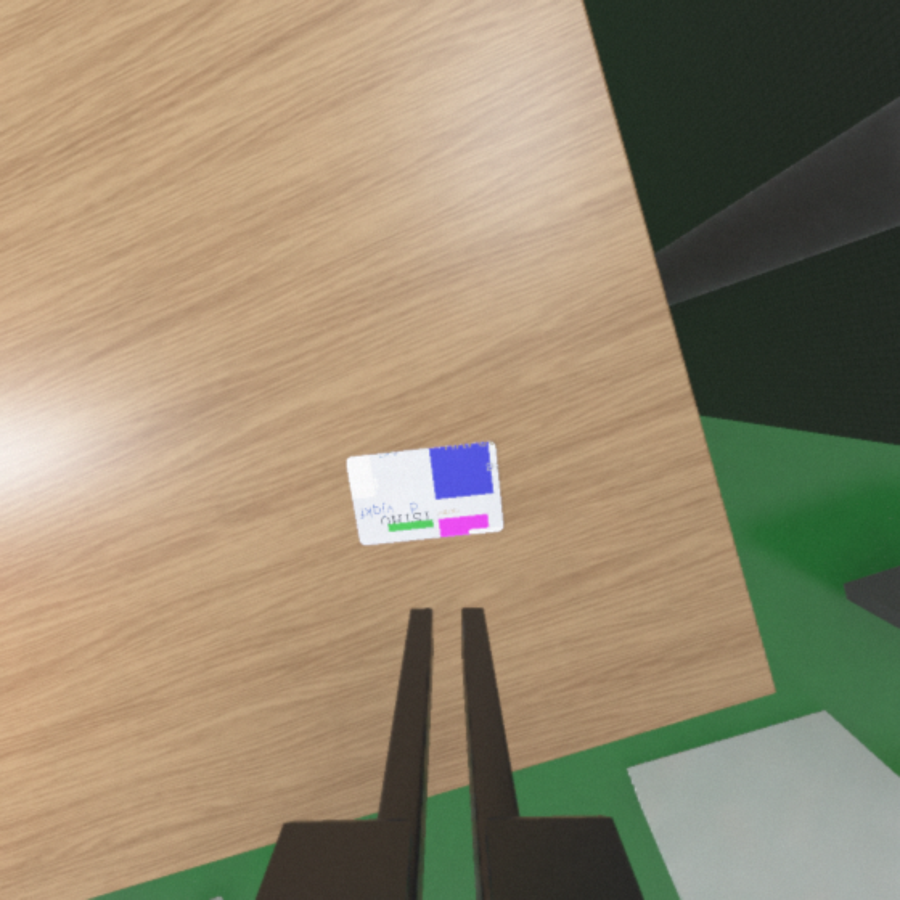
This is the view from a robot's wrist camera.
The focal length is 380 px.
- Could you work out how far sideways the hand has to go to line up with the card located at column 426, row 492 in centimetres?
- Left by 1.1 centimetres.
- Required end-effector translation to the surface at column 126, row 57?
A: left by 15.6 centimetres, up by 22.4 centimetres, forward by 12.3 centimetres B: left by 15.6 centimetres, down by 22.4 centimetres, forward by 12.3 centimetres C: right by 15.6 centimetres, down by 22.4 centimetres, forward by 12.3 centimetres D: right by 15.6 centimetres, up by 22.4 centimetres, forward by 12.3 centimetres
- A
- The surface at column 169, row 163, left or right of the fingertips, and how much?
A: left by 14.1 centimetres B: right by 14.1 centimetres
- A
- I want to know the distance between the gripper fingertips and the surface at column 156, row 550.
A: 14.1 centimetres B: 34.8 centimetres C: 22.2 centimetres
- C
- vertical offset of the card located at column 426, row 492 from the tool axis in the end effector's frame in centimetres?
- Up by 0.4 centimetres.
- Vertically, in the tool's frame, how far is it from the tool tip's line to the surface at column 169, row 163?
A: up by 17.8 centimetres B: down by 17.8 centimetres
- A
